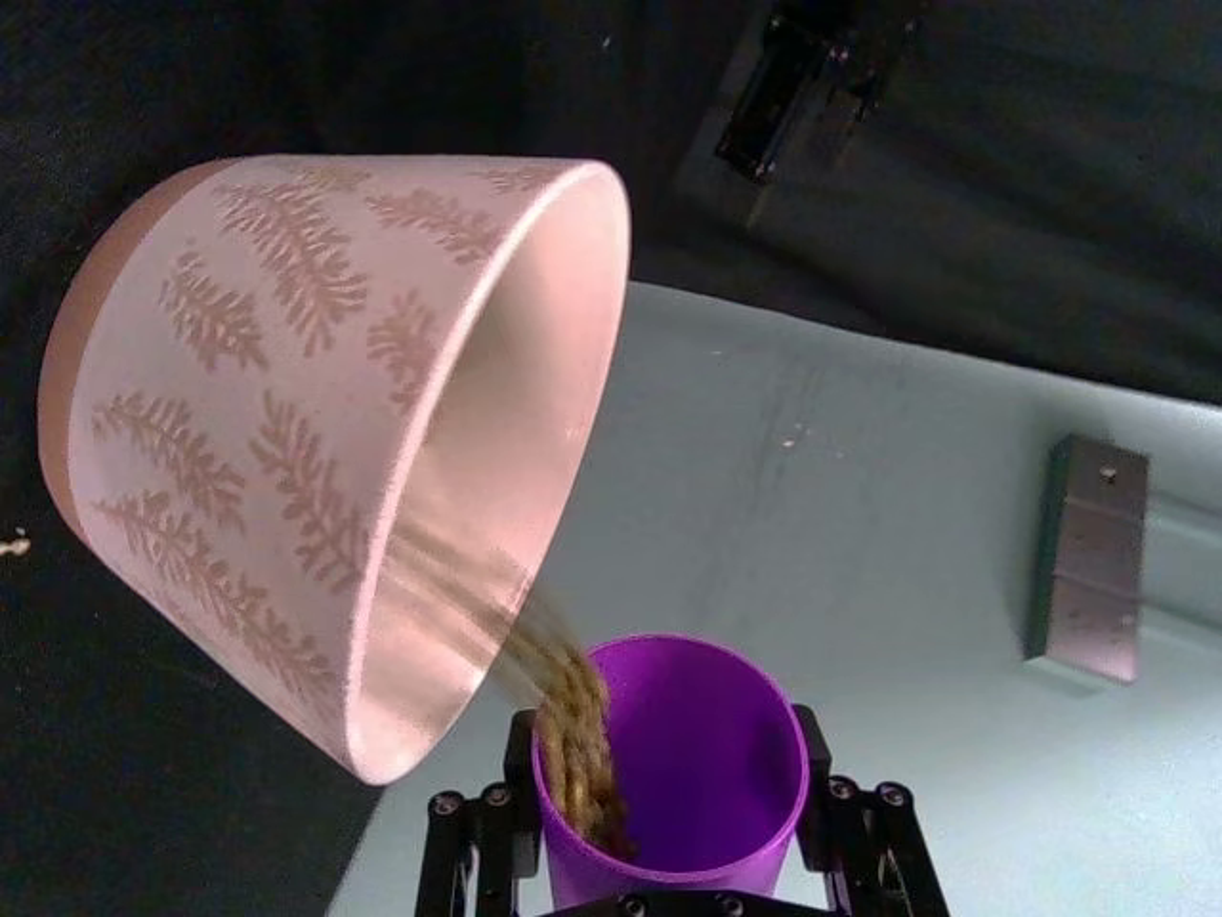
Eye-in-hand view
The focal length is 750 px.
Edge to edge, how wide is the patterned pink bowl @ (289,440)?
13.4 centimeters
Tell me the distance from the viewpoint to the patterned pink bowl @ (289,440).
10.8 centimeters
